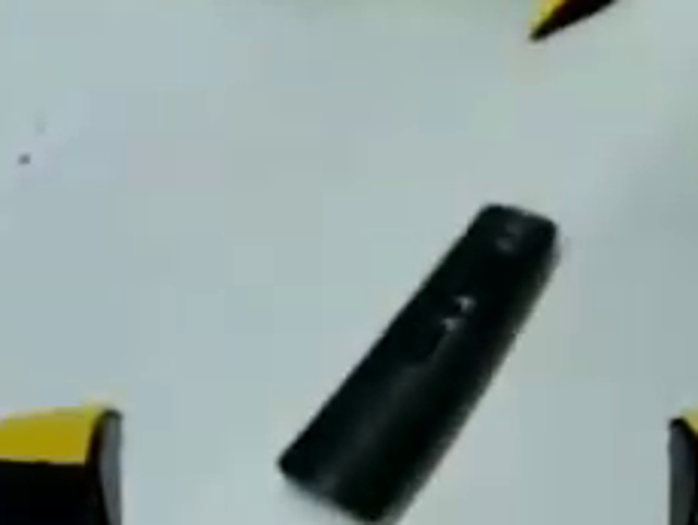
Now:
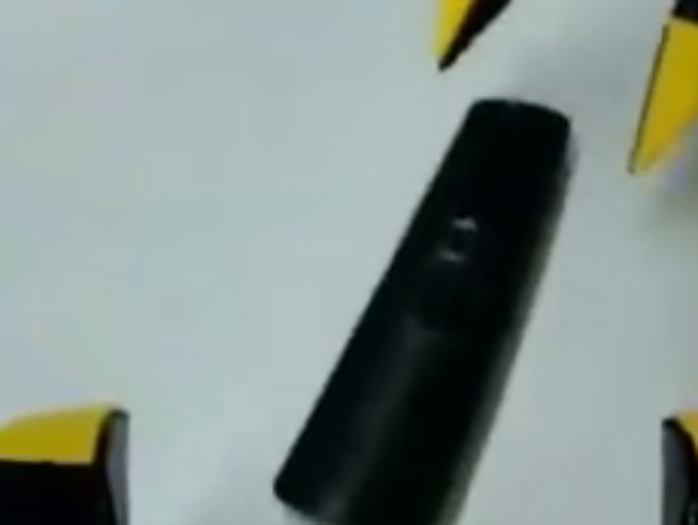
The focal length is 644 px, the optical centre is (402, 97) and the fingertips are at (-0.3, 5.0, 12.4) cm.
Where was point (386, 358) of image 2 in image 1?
[379, 386]
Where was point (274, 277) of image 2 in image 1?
[307, 321]
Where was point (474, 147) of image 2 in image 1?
[482, 239]
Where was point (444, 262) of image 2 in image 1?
[439, 325]
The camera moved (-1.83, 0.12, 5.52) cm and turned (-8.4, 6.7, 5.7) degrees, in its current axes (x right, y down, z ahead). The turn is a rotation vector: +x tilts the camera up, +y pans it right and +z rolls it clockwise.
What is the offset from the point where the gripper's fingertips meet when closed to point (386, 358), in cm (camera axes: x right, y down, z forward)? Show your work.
In image 1: (379, 386)
Lens distortion: too large to triangulate
Depth by eye ≈ 15.3 cm
Right of the camera ≈ -0.4 cm
Down from the camera ≈ 6.6 cm
Offset = (right, down, depth) - fingertips = (-0.4, 6.6, 15.3) - (-0.3, 5.0, 12.4) = (-0.1, 1.6, 2.9) cm
Would closing now pinch that exact spot? no
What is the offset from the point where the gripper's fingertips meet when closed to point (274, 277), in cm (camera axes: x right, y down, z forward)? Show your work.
In image 1: (307, 321)
Lens distortion: too large to triangulate
Depth by eye ≈ 18.8 cm
Right of the camera ≈ -3.9 cm
Down from the camera ≈ 5.5 cm
Offset = (right, down, depth) - fingertips = (-3.9, 5.5, 18.8) - (-0.3, 5.0, 12.4) = (-3.6, 0.5, 6.4) cm
Would closing now pinch that exact spot? no
